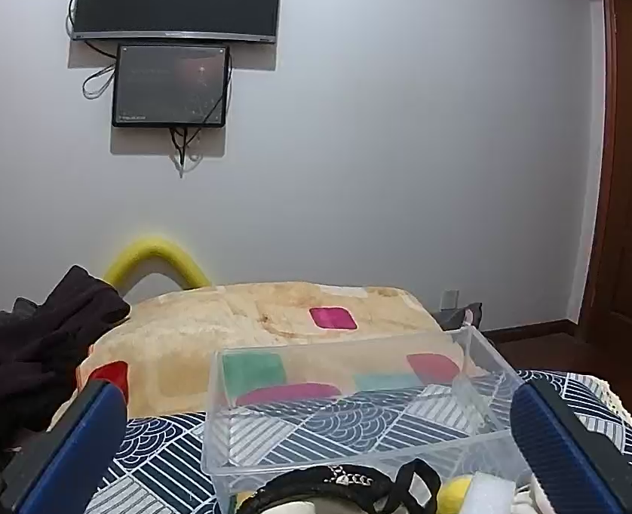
Question: Along the viewing direction, how far away is the beige blanket at (274, 323)?
Answer: 0.88 meters

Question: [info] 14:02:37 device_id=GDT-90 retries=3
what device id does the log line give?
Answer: GDT-90

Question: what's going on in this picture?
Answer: a clear plastic bin with a few items by it sits on a patterned navy and white cloth, with a beige blanket behind it and screens mounted on a pale wall.

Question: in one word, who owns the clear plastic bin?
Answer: unknown

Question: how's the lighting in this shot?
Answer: a bit dim but even

